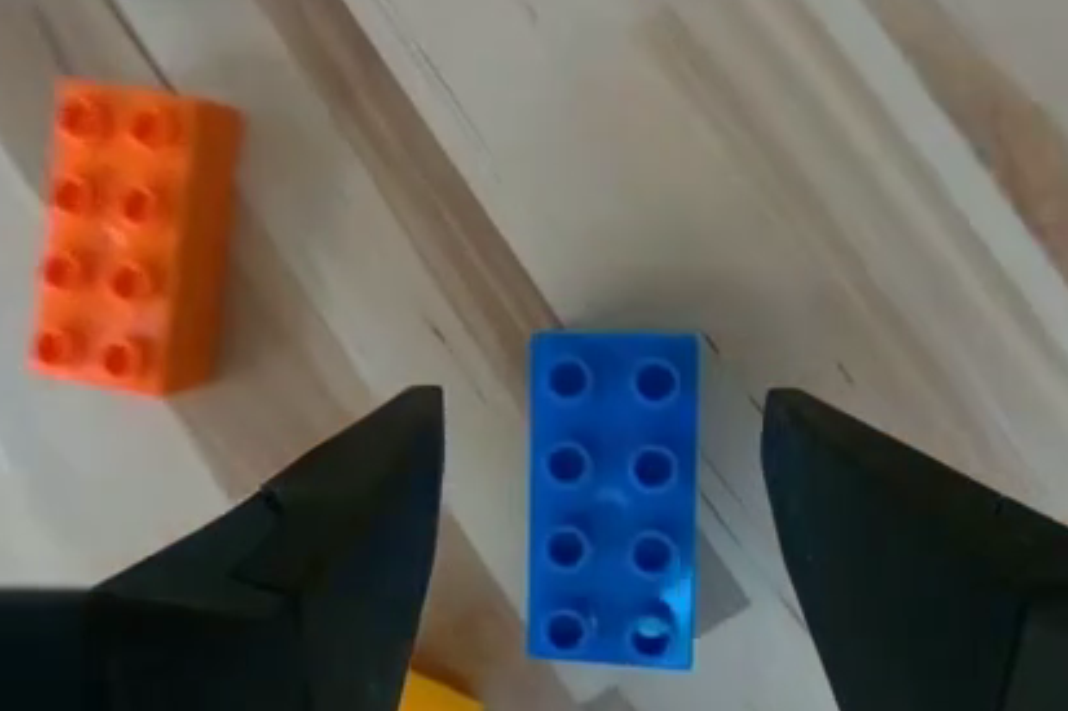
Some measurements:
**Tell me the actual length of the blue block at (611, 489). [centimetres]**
6.1 cm

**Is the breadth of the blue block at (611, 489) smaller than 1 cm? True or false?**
false

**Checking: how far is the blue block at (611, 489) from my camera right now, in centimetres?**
15.3 cm

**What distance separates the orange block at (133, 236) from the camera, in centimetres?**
16.9 cm

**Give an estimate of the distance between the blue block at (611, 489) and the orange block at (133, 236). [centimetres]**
10.8 cm

